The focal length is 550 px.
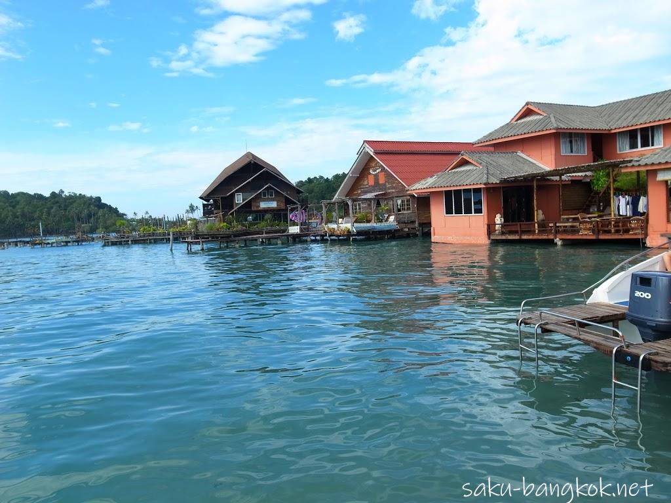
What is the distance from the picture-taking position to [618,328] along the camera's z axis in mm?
8273

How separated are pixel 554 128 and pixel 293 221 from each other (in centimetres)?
3043

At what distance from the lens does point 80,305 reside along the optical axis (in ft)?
56.4

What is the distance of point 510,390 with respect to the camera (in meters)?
7.23

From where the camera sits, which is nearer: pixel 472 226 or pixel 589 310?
pixel 589 310

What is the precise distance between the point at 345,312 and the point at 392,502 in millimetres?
8388

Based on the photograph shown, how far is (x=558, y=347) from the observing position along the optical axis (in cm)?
913

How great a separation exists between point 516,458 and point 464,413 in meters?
1.19

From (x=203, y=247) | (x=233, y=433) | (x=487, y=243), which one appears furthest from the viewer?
(x=203, y=247)

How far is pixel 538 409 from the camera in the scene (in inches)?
260

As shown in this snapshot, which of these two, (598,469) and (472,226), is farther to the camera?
(472,226)

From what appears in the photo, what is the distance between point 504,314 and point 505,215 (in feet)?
69.3

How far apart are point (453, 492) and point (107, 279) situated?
23.3m

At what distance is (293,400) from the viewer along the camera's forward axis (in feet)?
23.9

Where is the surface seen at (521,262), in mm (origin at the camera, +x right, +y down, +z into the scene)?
(7202, 443, 21297)

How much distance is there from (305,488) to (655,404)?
4351 millimetres

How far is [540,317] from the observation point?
8164 mm

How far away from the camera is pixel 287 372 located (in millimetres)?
8531

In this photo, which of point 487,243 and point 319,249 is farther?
point 319,249

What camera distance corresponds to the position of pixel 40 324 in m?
14.1

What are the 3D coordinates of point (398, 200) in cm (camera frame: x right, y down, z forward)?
(522, -429, 4597)

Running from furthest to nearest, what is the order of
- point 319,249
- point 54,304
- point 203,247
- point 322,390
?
point 203,247 → point 319,249 → point 54,304 → point 322,390

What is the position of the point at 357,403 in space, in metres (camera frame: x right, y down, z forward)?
(0.28, 1.95, 7.07)
